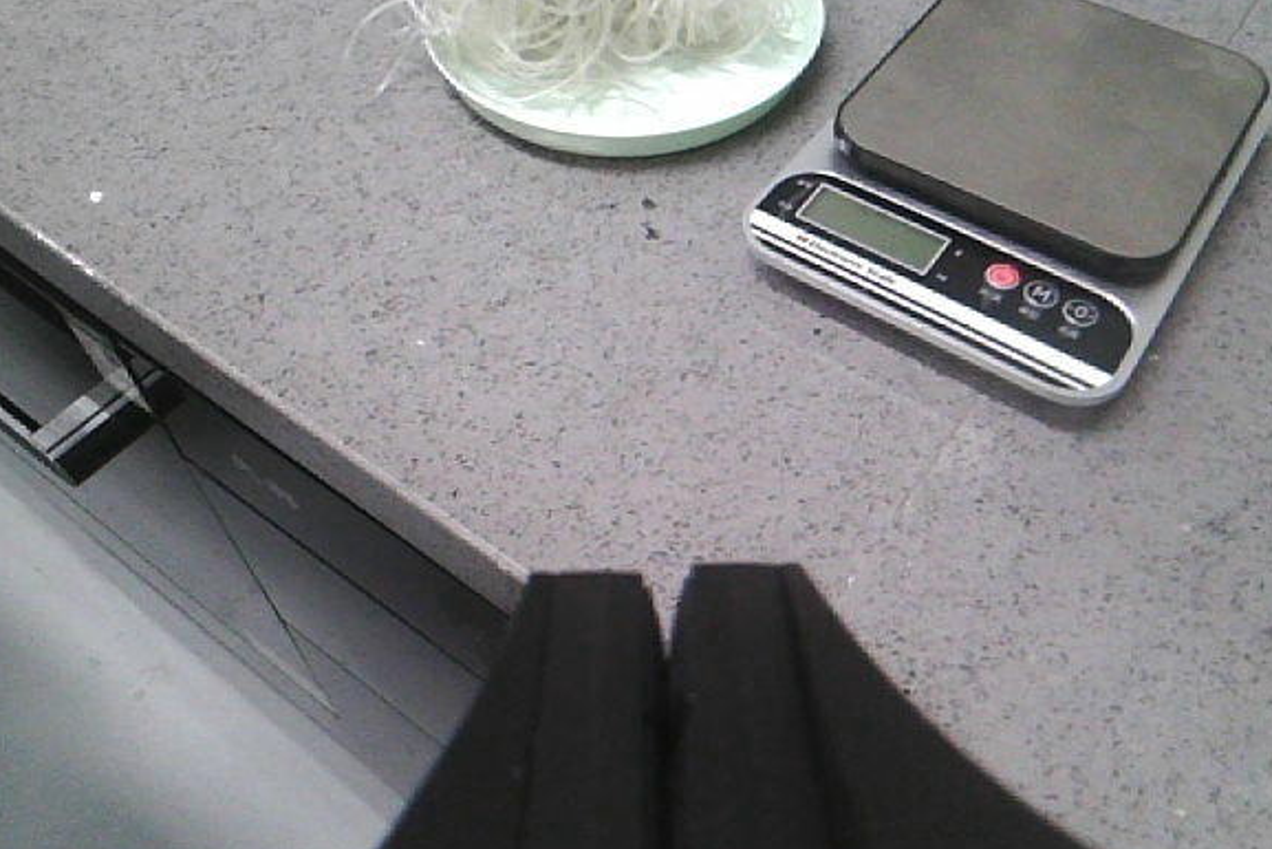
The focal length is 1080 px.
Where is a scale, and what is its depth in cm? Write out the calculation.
Pixel: (1012, 195)
Edge pixels: (859, 87), (1196, 256)
Span in the image = √((1196 - 859)² + (256 - 87)²) = 377 px
Real span ≈ 14.0 cm
Depth = focal length × real span / span in the image = 1080 × 14.0 / 377 = 40.1 cm
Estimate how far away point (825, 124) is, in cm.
44.5
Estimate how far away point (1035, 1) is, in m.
0.47
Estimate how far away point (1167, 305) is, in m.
0.39
